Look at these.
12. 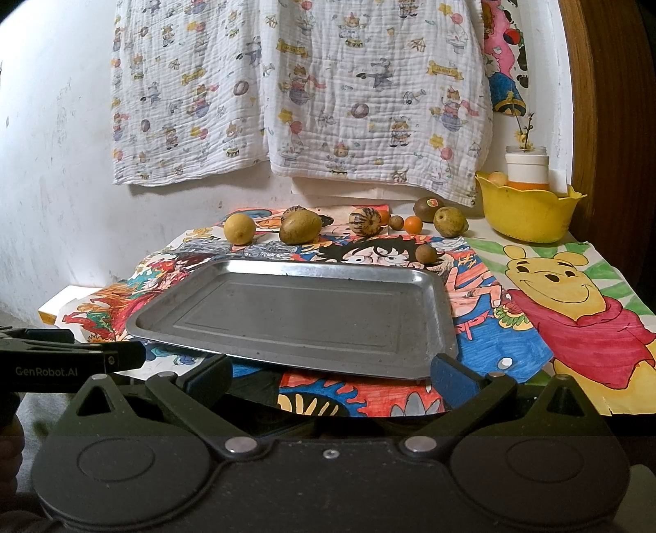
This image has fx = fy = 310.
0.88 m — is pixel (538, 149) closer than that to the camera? Yep
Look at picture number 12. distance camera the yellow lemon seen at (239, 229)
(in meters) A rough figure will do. ~0.50 m
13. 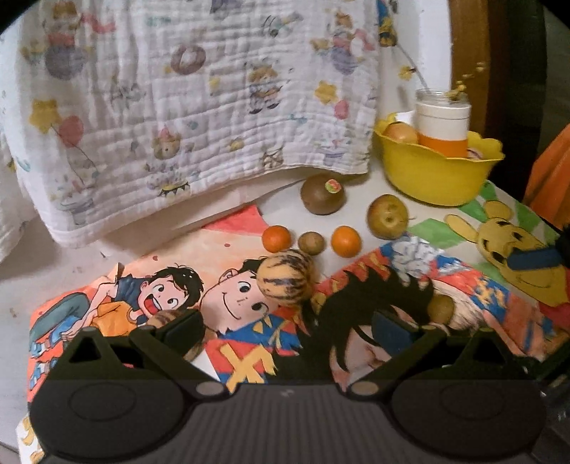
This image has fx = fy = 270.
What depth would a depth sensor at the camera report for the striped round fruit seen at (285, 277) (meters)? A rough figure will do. ~0.22 m
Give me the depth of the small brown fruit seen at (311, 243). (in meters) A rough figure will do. ~0.29 m
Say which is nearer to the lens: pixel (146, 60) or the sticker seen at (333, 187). Pixel (146, 60)
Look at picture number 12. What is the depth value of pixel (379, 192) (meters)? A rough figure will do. ~0.63 m
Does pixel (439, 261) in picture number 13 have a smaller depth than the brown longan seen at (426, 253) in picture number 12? Yep
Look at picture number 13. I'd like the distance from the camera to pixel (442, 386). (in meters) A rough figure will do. ~0.05 m
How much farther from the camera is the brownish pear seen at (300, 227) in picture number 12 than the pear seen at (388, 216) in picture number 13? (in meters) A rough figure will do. 0.20 m
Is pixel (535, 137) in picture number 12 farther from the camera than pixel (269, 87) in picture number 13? Yep
